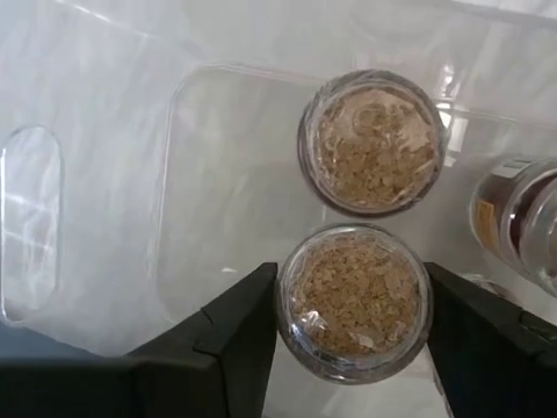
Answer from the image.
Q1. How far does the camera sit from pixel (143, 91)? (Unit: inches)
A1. 6.7

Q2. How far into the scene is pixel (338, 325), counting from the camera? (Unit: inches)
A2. 3.2

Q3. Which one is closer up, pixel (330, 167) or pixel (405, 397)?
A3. pixel (330, 167)

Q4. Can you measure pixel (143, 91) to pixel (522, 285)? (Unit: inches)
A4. 7.4

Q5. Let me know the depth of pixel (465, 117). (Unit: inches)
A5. 5.8

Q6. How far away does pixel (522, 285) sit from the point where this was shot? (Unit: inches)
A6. 6.2

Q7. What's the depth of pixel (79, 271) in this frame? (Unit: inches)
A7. 7.7

